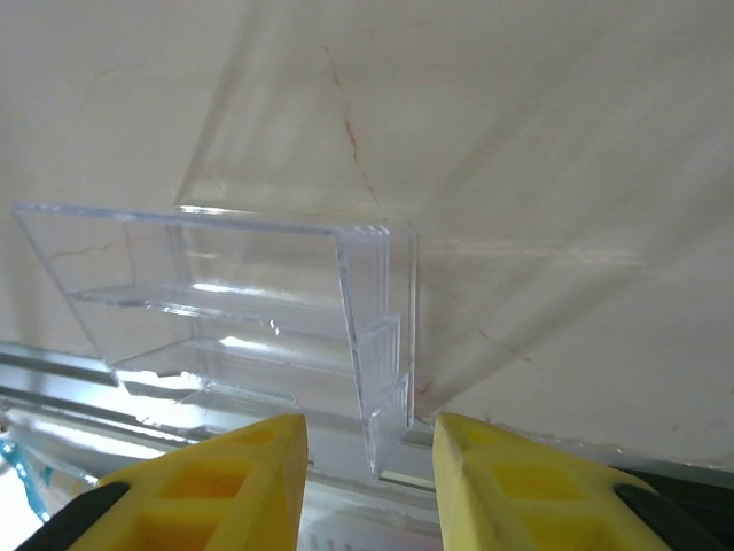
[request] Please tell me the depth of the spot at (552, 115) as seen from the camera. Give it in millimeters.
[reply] 130 mm
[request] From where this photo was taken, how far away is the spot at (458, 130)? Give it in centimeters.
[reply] 14.0 cm
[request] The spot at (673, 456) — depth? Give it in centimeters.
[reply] 16.5 cm
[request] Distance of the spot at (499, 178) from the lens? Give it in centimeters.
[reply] 14.2 cm
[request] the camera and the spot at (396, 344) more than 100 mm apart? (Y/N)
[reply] Y
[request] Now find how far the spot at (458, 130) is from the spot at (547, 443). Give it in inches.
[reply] 5.1 in
